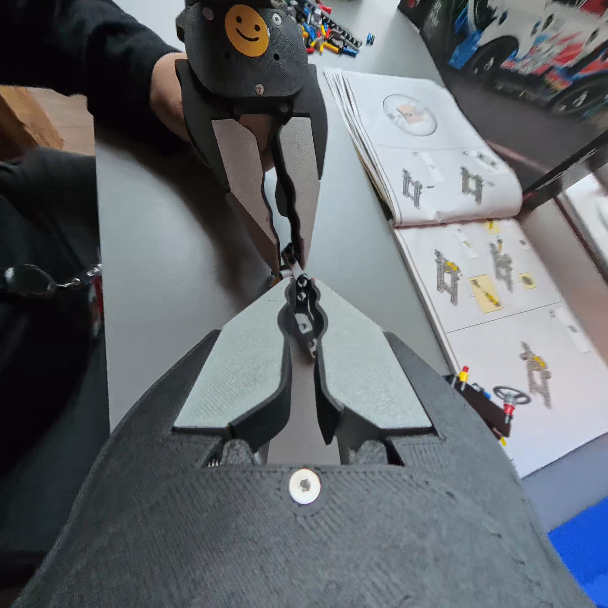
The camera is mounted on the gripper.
The spot at 300,601 appears at a camera distance of 37 mm.
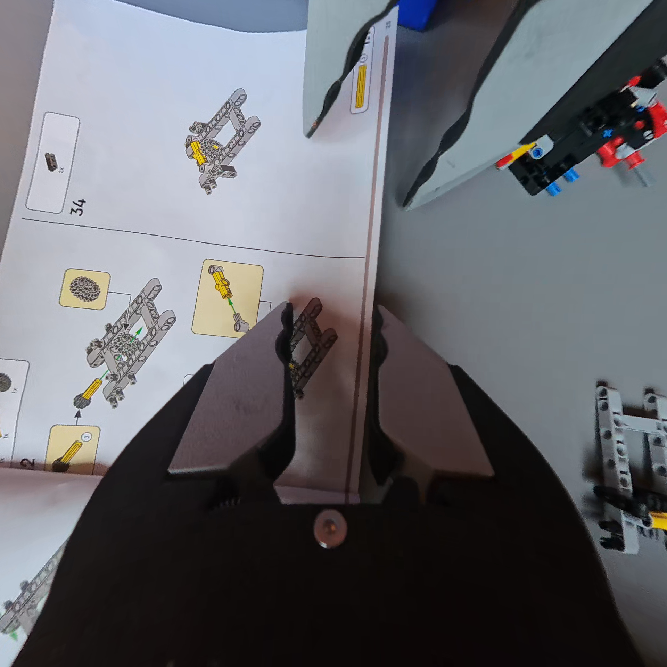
The open instruction booklet at 201,201 appears at a camera distance of 159 mm.
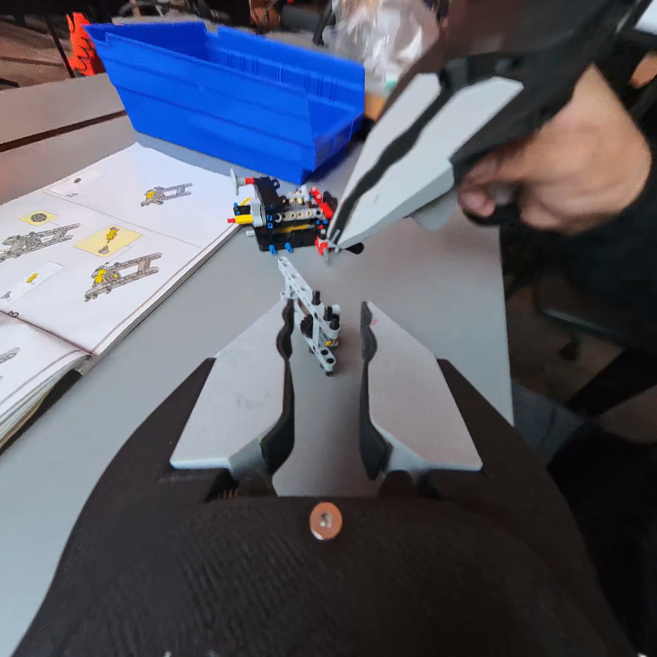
The blue bin at 231,92 appears at a camera distance of 307 mm.
